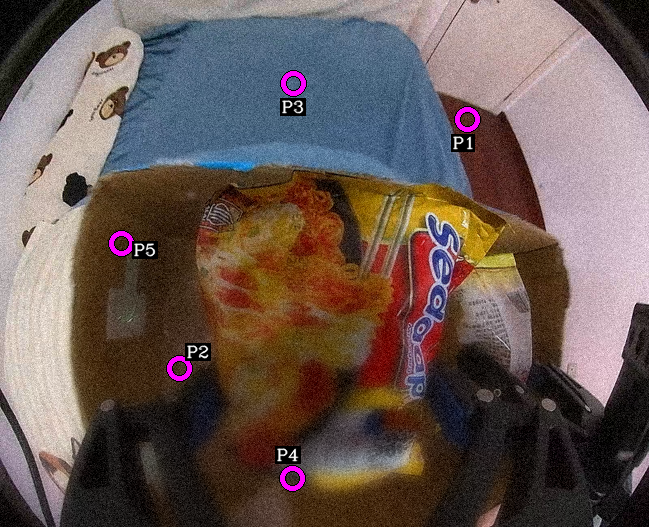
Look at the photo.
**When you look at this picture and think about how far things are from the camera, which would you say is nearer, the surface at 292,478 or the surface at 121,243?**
The surface at 292,478.

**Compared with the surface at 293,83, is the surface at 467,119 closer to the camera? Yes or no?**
No.

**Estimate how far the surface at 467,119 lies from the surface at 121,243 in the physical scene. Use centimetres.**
Approx. 198.0 centimeters.

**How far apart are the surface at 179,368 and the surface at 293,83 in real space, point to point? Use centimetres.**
Approx. 80.8 centimeters.

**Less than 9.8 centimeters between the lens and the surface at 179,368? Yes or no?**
No.

